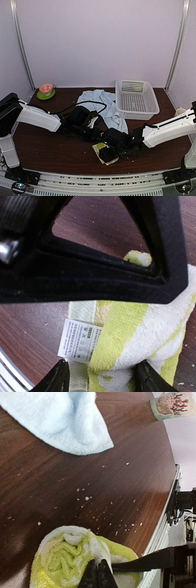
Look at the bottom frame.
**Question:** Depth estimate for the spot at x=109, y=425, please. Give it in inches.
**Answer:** 7.6 inches.

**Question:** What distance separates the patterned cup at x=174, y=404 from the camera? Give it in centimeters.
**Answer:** 29.6 centimeters.

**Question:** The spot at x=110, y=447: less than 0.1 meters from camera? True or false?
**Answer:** False.

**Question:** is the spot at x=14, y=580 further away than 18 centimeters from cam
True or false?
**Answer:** False.

